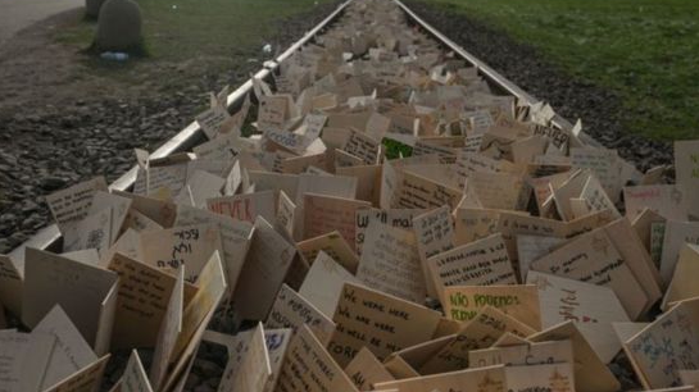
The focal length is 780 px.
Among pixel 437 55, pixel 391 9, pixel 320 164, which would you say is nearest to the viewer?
pixel 320 164

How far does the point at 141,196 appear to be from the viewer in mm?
2872

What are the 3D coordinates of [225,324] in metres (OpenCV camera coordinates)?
(-0.38, 0.39, 2.40)

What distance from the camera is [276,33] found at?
15.6 meters

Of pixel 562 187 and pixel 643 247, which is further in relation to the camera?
pixel 562 187

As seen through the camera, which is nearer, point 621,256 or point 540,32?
point 621,256

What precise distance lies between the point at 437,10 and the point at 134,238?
23.2 m

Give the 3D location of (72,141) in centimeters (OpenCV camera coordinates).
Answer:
(-205, -40, 584)

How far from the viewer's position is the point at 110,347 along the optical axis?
90.6 inches

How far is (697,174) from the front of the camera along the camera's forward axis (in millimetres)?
3353

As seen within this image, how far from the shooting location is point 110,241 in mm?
2637

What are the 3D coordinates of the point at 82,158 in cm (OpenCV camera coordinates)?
(-179, -25, 529)

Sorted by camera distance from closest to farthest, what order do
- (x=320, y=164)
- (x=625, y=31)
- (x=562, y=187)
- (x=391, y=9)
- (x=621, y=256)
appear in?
(x=621, y=256), (x=562, y=187), (x=320, y=164), (x=625, y=31), (x=391, y=9)

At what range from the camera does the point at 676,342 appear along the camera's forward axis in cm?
207

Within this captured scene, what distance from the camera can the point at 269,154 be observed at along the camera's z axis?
359 centimetres

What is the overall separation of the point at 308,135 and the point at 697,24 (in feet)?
52.3

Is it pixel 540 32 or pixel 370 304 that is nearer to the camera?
pixel 370 304

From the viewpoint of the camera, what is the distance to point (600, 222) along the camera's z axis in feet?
8.96

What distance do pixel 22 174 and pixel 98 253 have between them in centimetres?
255

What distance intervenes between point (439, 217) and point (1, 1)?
101 ft

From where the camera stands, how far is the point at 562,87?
8.64 metres

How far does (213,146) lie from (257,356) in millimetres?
2234

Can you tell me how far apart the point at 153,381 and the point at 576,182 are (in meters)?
1.83
